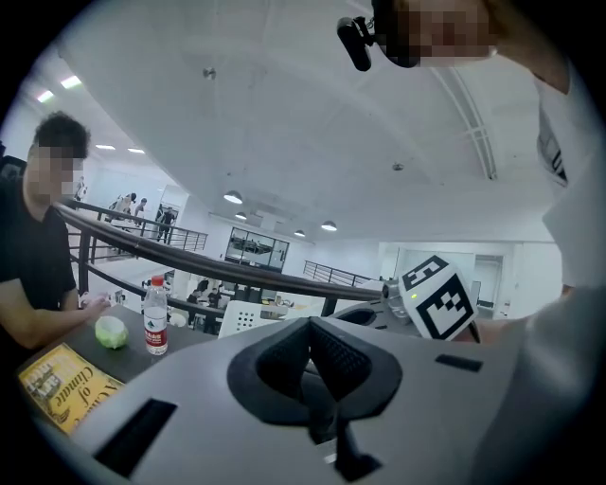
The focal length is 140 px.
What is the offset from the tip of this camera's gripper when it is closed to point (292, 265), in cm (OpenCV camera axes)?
(-59.7, 104.7, 690.8)

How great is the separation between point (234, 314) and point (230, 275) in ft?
0.811

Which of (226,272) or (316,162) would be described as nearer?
(226,272)

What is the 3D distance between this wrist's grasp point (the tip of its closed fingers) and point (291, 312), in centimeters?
32.4

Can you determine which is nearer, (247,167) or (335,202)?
(247,167)

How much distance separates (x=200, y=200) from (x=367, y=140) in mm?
5618

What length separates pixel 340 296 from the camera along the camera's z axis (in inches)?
28.98

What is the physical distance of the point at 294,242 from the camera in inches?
279.38

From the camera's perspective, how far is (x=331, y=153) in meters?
2.822

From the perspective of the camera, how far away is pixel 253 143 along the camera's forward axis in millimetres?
2850

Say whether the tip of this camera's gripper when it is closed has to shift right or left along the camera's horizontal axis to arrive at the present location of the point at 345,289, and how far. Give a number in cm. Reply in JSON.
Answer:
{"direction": "right", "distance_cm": 21.6}

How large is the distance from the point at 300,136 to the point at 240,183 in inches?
116.34

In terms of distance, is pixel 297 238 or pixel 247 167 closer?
pixel 247 167

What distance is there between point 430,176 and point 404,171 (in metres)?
0.600

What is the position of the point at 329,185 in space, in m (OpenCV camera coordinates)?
(0.715, -1.671, 3.886)

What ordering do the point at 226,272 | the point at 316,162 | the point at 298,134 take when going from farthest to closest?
the point at 316,162 > the point at 298,134 > the point at 226,272

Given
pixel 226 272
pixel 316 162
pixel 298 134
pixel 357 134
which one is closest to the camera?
pixel 226 272

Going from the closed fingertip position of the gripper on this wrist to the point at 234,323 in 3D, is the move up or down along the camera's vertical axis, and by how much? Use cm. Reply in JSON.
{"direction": "down", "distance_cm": 15.4}

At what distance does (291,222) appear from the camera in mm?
6787

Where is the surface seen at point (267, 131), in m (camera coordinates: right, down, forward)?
(-0.763, -2.355, 2.496)

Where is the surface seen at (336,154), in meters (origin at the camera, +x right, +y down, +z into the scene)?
(0.715, -1.950, 2.809)

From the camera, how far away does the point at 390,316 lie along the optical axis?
0.145m

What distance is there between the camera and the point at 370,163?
8.989 feet

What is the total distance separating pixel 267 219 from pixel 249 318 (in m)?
6.143

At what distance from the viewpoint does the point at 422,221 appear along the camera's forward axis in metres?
2.788

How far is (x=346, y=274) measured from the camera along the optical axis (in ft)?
16.568

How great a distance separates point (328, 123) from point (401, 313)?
3030 millimetres
